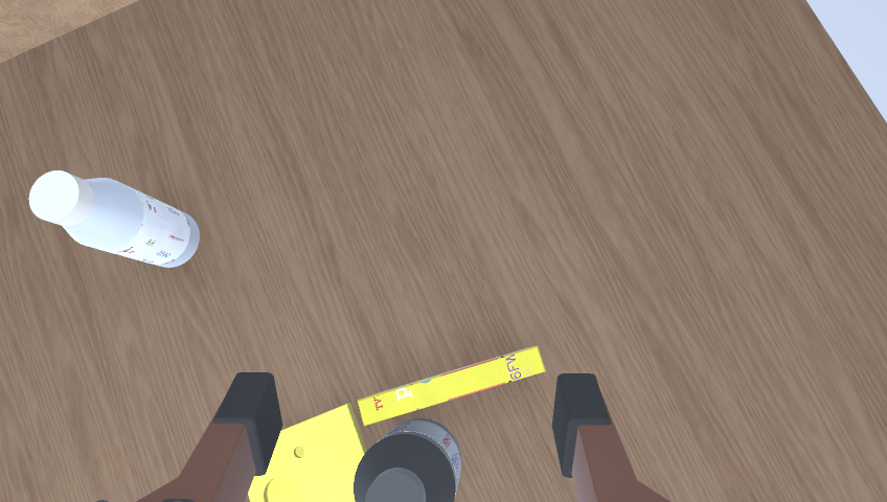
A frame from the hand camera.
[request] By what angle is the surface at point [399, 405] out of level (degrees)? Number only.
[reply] 0
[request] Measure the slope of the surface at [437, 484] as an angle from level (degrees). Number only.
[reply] 56
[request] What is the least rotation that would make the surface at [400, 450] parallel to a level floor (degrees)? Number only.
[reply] 55
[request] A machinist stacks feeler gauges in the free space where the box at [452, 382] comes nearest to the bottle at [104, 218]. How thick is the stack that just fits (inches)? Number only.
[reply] 7
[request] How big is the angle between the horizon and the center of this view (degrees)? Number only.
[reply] 79
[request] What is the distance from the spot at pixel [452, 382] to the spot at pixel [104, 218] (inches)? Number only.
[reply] 9
